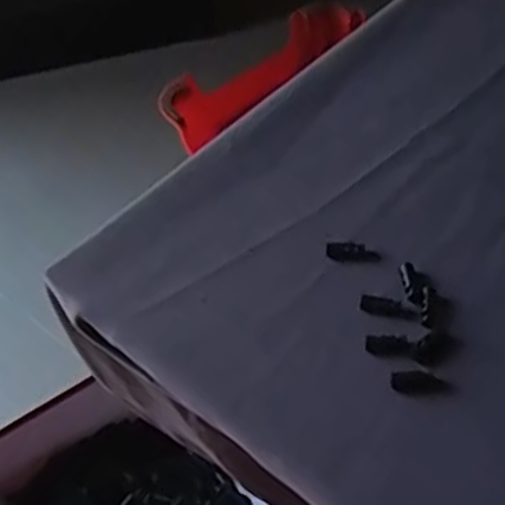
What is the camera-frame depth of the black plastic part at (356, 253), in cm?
49.3
